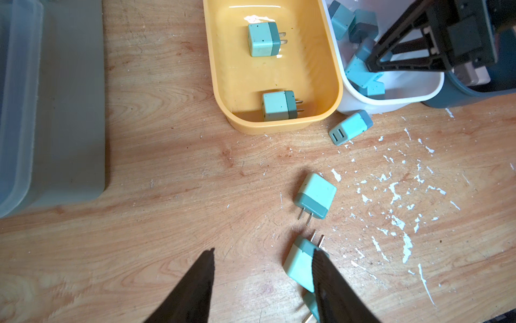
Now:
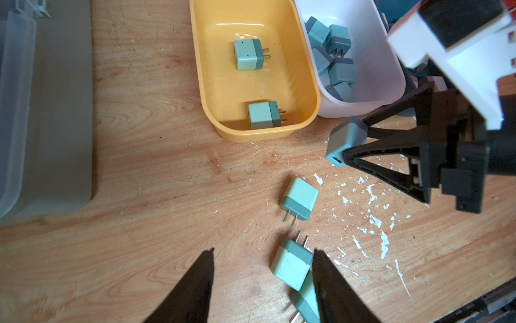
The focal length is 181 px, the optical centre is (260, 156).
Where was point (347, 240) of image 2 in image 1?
[365, 241]
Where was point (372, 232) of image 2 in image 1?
[393, 233]
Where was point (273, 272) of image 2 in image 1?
[286, 271]
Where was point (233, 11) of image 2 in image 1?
out of view
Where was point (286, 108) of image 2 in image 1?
[304, 98]
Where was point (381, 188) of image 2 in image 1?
[406, 187]
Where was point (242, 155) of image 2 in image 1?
[255, 148]
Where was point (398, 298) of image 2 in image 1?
[420, 305]
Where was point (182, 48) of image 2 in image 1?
[194, 33]
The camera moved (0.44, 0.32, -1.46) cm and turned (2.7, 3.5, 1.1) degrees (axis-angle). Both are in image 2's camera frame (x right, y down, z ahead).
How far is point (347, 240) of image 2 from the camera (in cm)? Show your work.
Same point in image 1: (365, 241)
Lens distortion: small, but non-square pixels can throw off triangulation
Estimated depth ≈ 27.6 cm
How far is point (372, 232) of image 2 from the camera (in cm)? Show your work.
Same point in image 1: (393, 233)
Lens distortion: small
Without the rotation = (393, 233) rotated by (-2.7, -3.5, -1.1) degrees = (381, 237)
Parallax in x = 381 - 372 = 9 px, too small to triangulate
Estimated depth ≈ 28.7 cm
